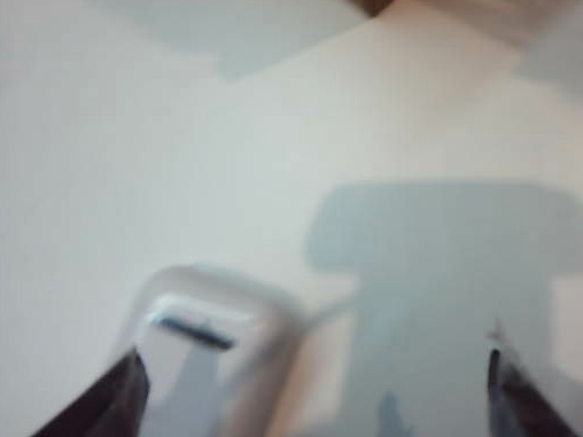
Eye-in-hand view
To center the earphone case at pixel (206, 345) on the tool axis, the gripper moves 1in to the left and 1in down.
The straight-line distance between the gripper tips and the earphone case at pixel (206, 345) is 2in.
